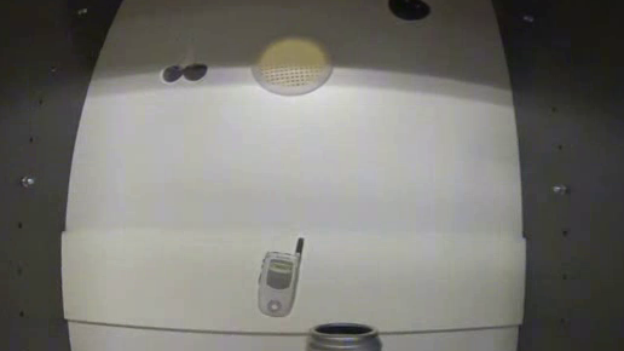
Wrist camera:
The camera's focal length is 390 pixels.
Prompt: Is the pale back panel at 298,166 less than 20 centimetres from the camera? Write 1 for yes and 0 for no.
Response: 0

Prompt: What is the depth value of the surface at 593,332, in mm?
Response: approx. 153 millimetres

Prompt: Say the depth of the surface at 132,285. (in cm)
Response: approx. 22.6 centimetres

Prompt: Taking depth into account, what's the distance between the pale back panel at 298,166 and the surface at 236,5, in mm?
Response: approx. 177 millimetres

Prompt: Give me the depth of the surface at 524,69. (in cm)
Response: approx. 26.5 centimetres

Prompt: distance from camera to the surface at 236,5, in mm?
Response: approx. 299 millimetres

